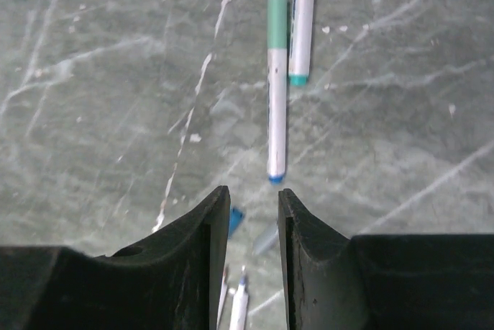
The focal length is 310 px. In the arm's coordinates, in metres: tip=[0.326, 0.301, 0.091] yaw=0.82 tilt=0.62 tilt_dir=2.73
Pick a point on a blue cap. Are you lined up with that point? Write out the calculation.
Blue cap: pixel (297, 79)
Where the gripper would land if lowered straight down: (283, 152)
Offset right in the picture ≈ 0.010 m
Offset up in the picture ≈ 0.050 m
Picture right, in the arm's axes = (cos(yaw), sin(yaw)) = (cos(0.82), sin(0.82)) = (0.682, 0.731)
Picture up, in the arm's axes = (-sin(yaw), cos(yaw)) = (-0.731, 0.682)
Move = offset right * picture right + offset up * picture up = 0.010 * (0.682, 0.731) + 0.050 * (-0.731, 0.682) = (-0.030, 0.041) m
Target = tip + move = (0.326, 0.301) + (-0.030, 0.041) = (0.296, 0.342) m
Length of the move = sqrt((-0.030)^2 + 0.041^2) = 0.051 m
Lined up (within 0.02 m)? 0.051 >= 0.02, so no
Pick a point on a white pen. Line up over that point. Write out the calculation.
White pen: pixel (240, 299)
Where the gripper would land if lowered straight down: (283, 152)
Offset right in the picture ≈ -0.038 m
Offset up in the picture ≈ -0.138 m
Picture right, in the arm's axes = (cos(yaw), sin(yaw)) = (cos(0.82), sin(0.82)) = (0.682, 0.731)
Picture up, in the arm's axes = (-sin(yaw), cos(yaw)) = (-0.731, 0.682)
Move = offset right * picture right + offset up * picture up = -0.038 * (0.682, 0.731) + (-0.138) * (-0.731, 0.682) = (0.075, -0.122) m
Target = tip + move = (0.326, 0.301) + (0.075, -0.122) = (0.401, 0.179) m
Length of the move = sqrt(0.075^2 + (-0.122)^2) = 0.143 m
Lined up before the move (within 0.02 m)? 0.143 >= 0.02, so no
